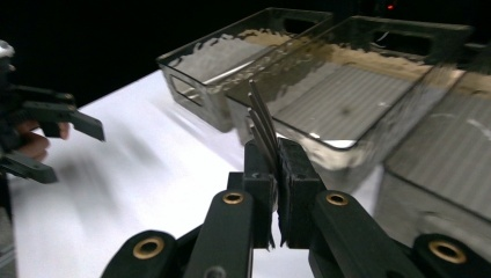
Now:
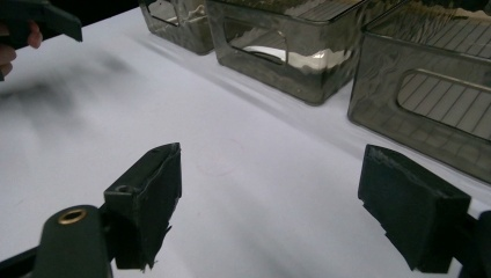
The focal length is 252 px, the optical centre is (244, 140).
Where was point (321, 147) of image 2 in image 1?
hidden
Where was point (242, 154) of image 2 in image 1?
[268, 263]
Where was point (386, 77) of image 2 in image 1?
[407, 206]
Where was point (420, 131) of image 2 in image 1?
hidden
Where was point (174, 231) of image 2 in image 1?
out of view
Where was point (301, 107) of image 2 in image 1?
hidden
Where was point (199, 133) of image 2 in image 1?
hidden
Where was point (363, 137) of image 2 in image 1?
hidden
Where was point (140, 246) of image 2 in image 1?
on the gripper
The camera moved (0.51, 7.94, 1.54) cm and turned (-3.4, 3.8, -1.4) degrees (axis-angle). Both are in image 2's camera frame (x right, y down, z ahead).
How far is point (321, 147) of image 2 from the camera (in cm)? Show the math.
In image 1: hidden, so can't triangulate
Estimated depth ≈ 19.5 cm
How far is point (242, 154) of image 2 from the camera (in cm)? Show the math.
In image 1: (268, 263)
Lens distortion: small
Without the rotation = (268, 263) rotated by (3.4, -3.8, 1.4) degrees = (248, 245)
Disparity in y = 245 - 154 = 91 px
Pixels from centre = 245 - 140 = 105 px
Depth = (focal length × move down - pixels from centre × move ahead) / disparity = (252 × 7.94 - 105 × 1.54) / 91 = (2000.88 - 161.7) / 91 = 1839.18 / 91 = 20.2 cm
